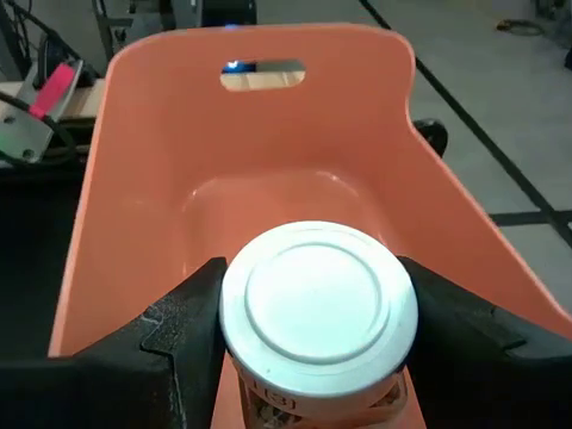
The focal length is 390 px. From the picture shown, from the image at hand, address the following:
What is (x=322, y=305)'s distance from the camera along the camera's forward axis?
0.083 metres

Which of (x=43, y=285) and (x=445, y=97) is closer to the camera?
(x=43, y=285)

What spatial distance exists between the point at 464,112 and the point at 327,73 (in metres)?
2.179

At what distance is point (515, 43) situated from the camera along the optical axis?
9.771 feet

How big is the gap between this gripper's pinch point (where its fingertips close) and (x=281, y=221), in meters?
0.177

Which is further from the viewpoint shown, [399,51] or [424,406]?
[399,51]

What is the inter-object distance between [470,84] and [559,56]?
0.985 meters

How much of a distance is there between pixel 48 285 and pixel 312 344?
0.232m

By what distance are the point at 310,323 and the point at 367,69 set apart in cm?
23.3

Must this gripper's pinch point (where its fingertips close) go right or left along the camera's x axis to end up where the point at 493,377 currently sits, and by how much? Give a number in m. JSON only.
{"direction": "right", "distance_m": 0.024}

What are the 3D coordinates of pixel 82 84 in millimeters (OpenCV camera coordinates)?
(-223, -143, 417)

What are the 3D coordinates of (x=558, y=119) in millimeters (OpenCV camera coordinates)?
(1534, -533, 2181)

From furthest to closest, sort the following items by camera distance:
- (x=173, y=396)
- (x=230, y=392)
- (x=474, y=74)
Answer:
(x=474, y=74), (x=230, y=392), (x=173, y=396)

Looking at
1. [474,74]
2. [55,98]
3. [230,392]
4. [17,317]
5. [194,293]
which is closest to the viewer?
[194,293]

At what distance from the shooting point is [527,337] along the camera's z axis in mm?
64

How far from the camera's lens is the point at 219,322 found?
8.6 centimetres

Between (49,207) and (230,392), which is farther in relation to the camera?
(49,207)

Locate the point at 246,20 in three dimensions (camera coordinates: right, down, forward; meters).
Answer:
(-0.180, -0.872, 1.727)

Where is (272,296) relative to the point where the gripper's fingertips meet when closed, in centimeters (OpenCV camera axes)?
(-1.2, 0.0, -2.5)

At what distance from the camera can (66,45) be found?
0.403 metres

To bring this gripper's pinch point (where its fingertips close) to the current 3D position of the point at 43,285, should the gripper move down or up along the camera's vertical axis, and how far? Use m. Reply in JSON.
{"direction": "down", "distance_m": 0.028}

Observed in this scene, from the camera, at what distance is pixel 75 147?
32.5cm

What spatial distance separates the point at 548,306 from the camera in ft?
0.579

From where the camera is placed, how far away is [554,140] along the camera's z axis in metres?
2.022

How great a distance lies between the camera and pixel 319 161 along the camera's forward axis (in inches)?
12.58

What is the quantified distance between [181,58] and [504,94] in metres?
2.624

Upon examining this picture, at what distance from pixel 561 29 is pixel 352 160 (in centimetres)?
367.6
